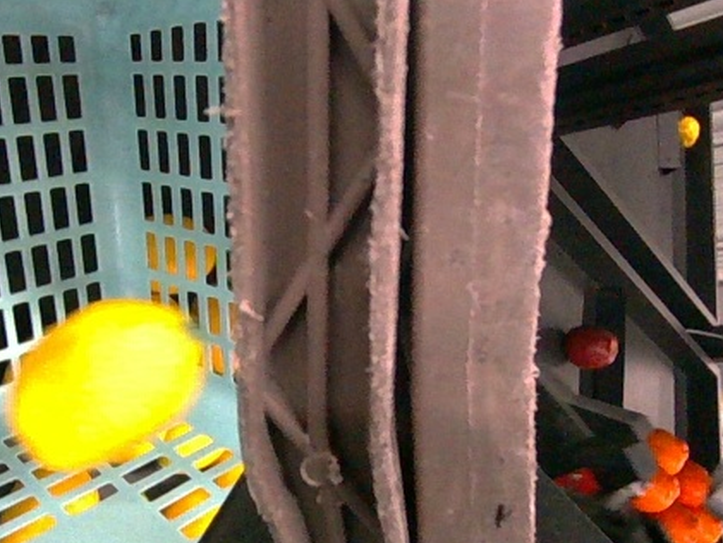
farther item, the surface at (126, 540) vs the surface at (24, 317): The surface at (24, 317)
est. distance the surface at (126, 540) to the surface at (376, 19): 27 cm
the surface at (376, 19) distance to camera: 7 cm
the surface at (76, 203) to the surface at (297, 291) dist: 30 cm
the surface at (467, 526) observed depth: 7 cm
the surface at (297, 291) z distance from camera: 7 cm
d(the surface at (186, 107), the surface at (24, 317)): 13 cm
